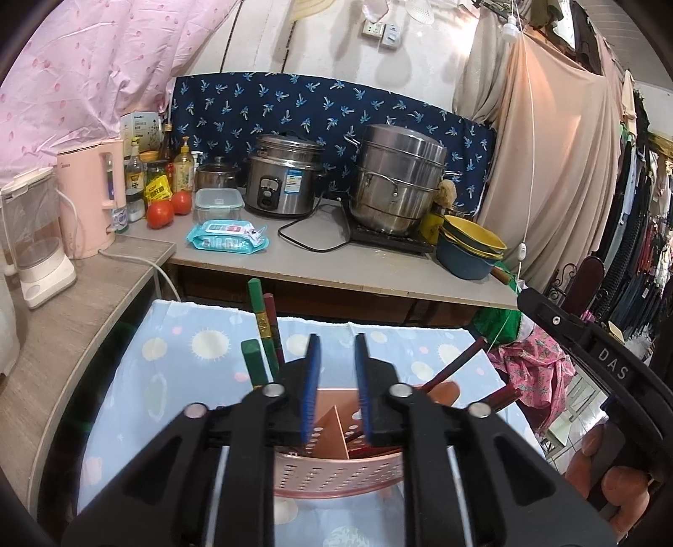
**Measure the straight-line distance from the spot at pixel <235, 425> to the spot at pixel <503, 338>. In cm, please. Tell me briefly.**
~107 centimeters

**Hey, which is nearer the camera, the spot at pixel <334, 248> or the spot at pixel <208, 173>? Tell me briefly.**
The spot at pixel <334, 248>, it seems.

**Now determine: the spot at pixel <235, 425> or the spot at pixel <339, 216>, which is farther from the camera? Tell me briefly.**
My answer is the spot at pixel <339, 216>.

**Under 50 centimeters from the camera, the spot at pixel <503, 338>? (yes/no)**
no

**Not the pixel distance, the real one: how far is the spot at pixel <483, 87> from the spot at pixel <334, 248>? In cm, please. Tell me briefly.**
roughly 105 centimeters

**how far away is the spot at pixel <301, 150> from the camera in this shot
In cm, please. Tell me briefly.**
Maybe 74 centimeters.

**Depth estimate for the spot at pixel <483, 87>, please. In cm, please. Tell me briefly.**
82 centimeters, roughly.

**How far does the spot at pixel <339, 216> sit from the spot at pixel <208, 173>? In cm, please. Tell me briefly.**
roughly 53 centimeters

